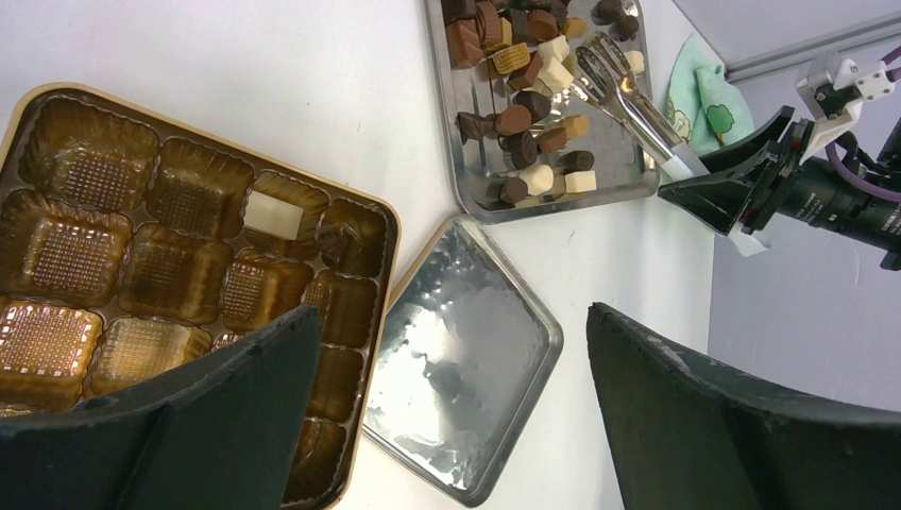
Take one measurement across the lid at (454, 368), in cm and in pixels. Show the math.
True size ≈ 19.0 cm
Edge pixels: (406, 466), (508, 261)
Apparent size = √((508 − 406)² + (466 − 261)²) = 229 px
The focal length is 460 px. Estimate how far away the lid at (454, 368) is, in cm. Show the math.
Distance = focal length × true size / apparent size = 460 × 19.0 / 229 = 38.2 cm
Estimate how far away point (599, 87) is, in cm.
42.7
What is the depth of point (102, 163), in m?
0.23
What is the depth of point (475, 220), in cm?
39.3
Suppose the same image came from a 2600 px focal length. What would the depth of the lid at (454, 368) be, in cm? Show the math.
Distance = focal length × true size / apparent size = 2600 × 19.0 / 229 = 215.7 cm
